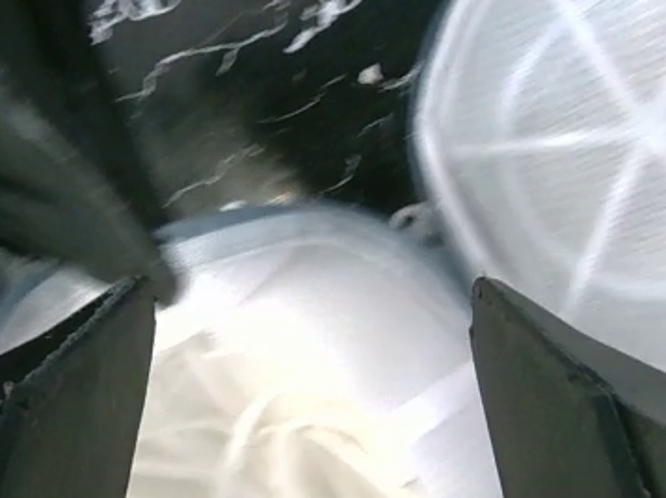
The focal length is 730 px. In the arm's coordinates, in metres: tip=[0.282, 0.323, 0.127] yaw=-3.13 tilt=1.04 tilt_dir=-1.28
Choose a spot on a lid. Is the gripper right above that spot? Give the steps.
Lid: pixel (663, 97)
Spot straight below the gripper: (419, 287)
Offset right in the image ~ 0.070 m
Offset up in the image ~ 0.055 m
Image right, in the arm's axes = (cos(yaw), sin(yaw)) = (cos(-3.13), sin(-3.13)) = (-1.000, -0.012)
Image up, in the arm's axes = (-sin(yaw), cos(yaw)) = (0.012, -1.000)
Move = offset right * image right + offset up * image up = 0.070 * (-1.000, -0.012) + 0.055 * (0.012, -1.000) = (-0.069, -0.056) m
New position = tip + move = (0.282, 0.323) + (-0.069, -0.056) = (0.213, 0.267) m
Length of the move = sqrt((-0.069)**2 + (-0.056)**2) = 0.089 m
Lined up (within 0.02 m)? 0.089 >= 0.02, so no
